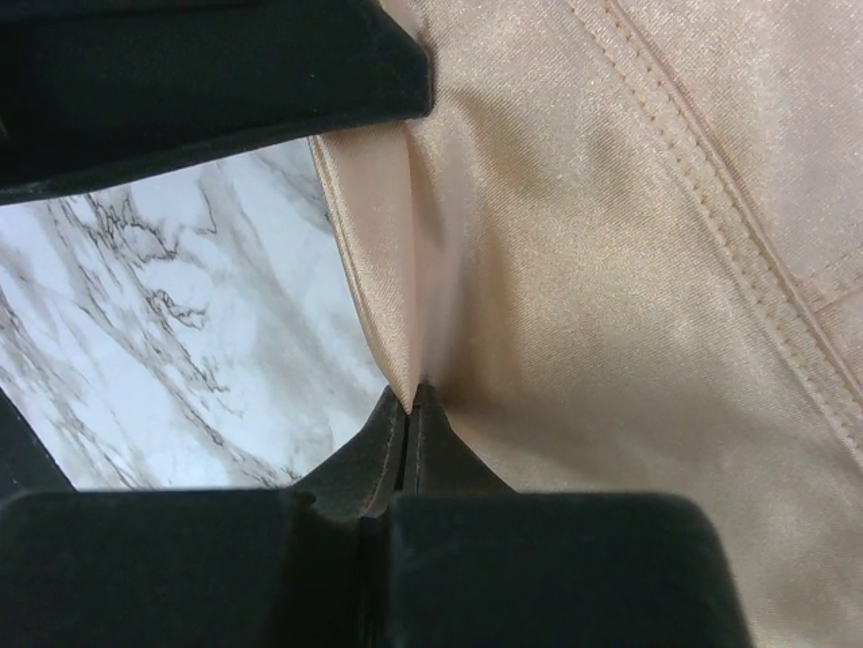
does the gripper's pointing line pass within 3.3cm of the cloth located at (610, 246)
No
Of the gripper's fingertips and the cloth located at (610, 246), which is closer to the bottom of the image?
The gripper's fingertips
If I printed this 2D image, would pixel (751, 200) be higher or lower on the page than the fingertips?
Higher
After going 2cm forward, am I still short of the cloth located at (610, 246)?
No
